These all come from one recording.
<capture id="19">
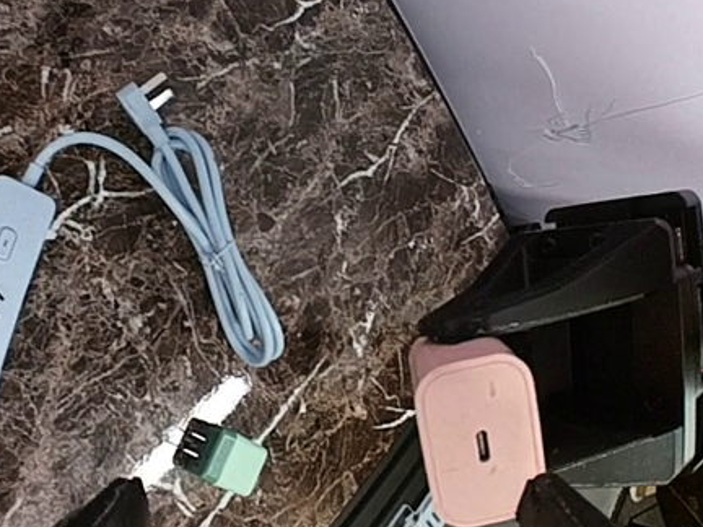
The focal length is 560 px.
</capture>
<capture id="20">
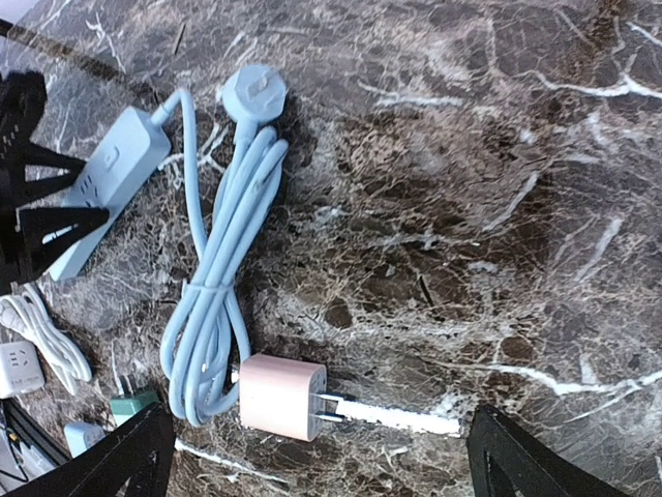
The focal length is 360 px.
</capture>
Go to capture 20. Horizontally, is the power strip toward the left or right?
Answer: Left
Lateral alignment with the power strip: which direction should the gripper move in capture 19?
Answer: Left
